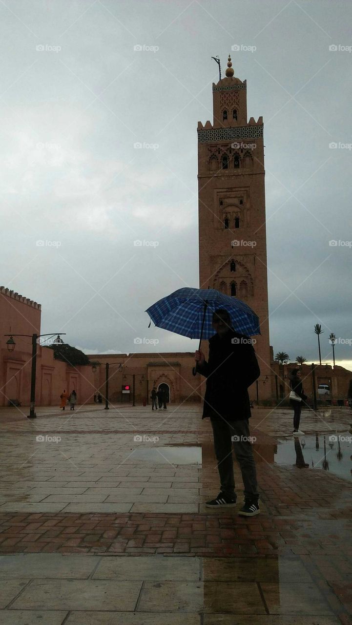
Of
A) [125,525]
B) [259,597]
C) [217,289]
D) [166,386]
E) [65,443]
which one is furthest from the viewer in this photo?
[166,386]

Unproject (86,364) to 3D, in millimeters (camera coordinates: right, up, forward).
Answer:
(-12272, -7036, 65188)

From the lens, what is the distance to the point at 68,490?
203 inches

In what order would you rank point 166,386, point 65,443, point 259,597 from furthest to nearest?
point 166,386
point 65,443
point 259,597

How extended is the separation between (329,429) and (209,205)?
35.7m

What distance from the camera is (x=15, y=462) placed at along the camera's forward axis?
7.22 metres

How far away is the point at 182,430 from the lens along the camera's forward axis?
13.4m

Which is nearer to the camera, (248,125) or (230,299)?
(230,299)

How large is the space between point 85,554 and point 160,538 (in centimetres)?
62

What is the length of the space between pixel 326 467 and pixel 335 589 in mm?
4458

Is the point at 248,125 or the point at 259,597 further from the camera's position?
the point at 248,125

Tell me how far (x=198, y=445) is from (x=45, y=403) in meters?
30.2

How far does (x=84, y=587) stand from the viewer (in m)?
2.63

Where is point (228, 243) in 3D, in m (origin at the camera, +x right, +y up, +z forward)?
(4.99, 6.50, 45.19)

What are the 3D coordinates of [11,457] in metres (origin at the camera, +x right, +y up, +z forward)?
(-2.67, -2.35, 7.75)

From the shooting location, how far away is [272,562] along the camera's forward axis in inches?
120

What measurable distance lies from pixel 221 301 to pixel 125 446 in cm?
537

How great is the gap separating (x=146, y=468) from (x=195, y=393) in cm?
4786

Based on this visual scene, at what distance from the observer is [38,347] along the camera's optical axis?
36.3 meters

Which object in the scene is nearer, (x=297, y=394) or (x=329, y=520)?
(x=329, y=520)

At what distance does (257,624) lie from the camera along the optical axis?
2225 mm

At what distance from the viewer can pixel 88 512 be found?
13.8 ft

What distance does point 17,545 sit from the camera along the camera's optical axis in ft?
10.9
